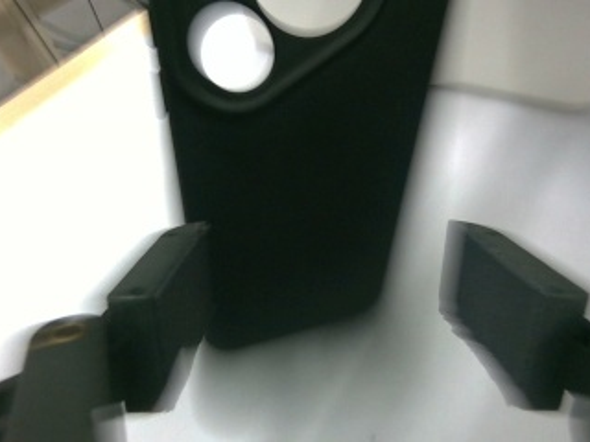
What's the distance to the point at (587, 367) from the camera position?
Approximately 65 mm
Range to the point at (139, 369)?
Approximately 72 mm
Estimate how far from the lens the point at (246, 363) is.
Approximately 183 mm
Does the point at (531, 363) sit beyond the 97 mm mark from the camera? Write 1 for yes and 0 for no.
0
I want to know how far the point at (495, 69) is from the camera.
Approximately 245 mm
